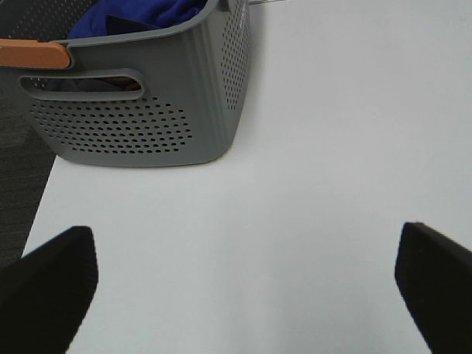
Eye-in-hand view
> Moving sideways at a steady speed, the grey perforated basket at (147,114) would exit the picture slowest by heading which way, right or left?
right
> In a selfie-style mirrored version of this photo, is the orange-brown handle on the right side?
yes
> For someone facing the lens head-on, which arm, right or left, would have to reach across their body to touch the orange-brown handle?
left
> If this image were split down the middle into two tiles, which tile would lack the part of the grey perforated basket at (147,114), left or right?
right
